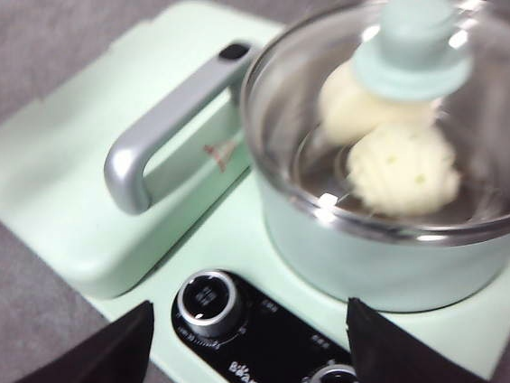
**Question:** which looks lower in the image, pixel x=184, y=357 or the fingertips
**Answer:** pixel x=184, y=357

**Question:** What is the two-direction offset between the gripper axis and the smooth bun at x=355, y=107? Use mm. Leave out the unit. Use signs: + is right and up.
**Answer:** [+59, +46]

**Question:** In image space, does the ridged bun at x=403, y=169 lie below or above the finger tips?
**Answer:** above

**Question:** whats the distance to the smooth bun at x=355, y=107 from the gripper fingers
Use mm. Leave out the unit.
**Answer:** 152

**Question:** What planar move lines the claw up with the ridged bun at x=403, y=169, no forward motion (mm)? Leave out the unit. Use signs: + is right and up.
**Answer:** [+75, +21]

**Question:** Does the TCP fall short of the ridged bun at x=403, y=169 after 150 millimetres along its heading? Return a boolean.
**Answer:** false

